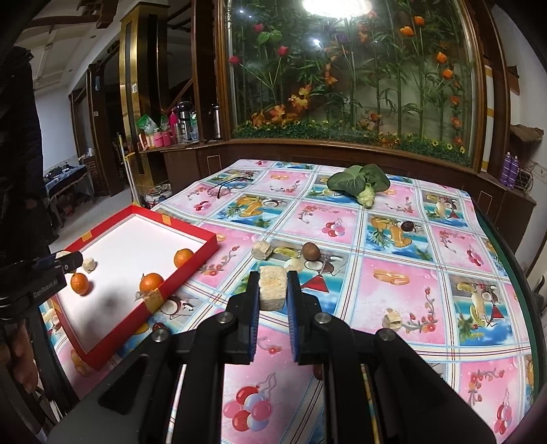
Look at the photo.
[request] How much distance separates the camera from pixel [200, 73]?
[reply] Approx. 50.1 inches
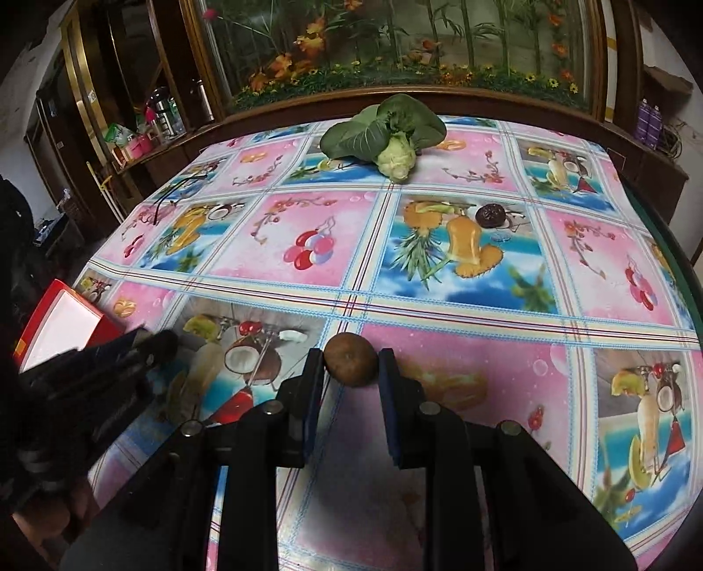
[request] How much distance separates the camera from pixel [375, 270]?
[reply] Approx. 7.1 inches
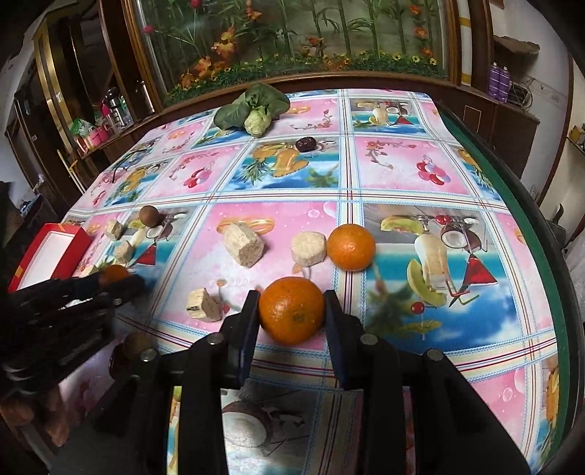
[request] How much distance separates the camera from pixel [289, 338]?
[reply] Approx. 4.0 inches
